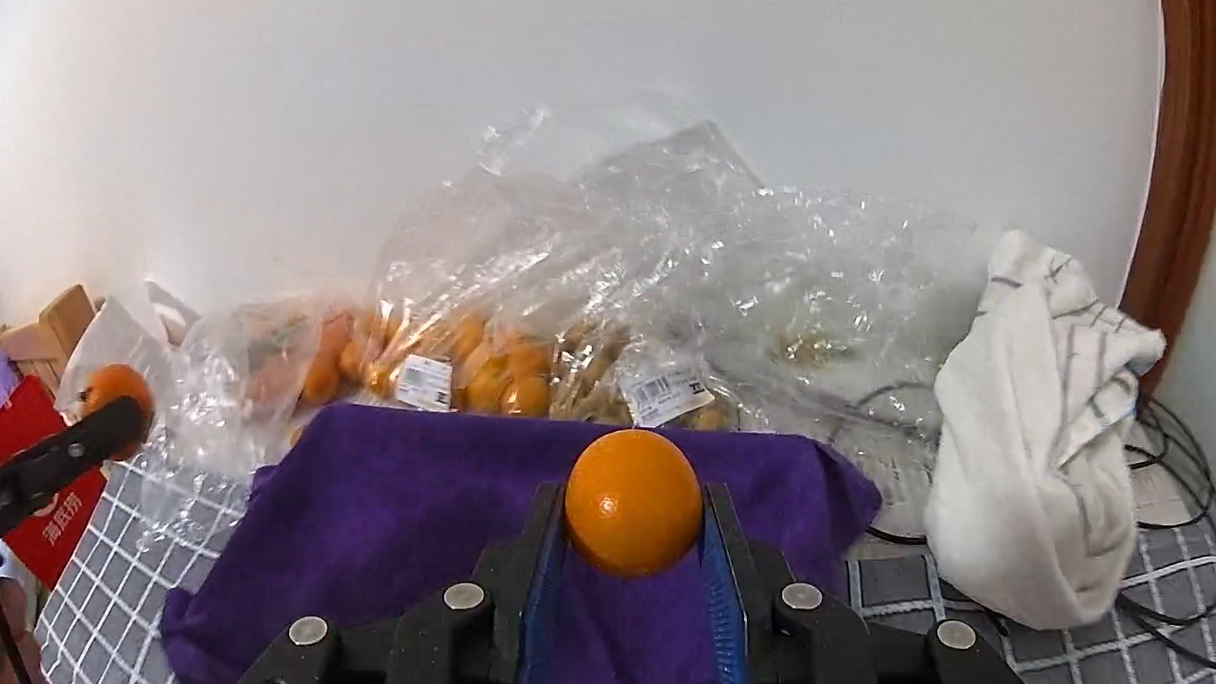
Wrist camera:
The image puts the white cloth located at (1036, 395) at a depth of 19.7 cm.
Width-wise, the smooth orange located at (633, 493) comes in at 2.9 cm.
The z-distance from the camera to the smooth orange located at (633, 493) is 10.3 cm.
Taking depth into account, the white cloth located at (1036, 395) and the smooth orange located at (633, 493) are 21.9 cm apart.
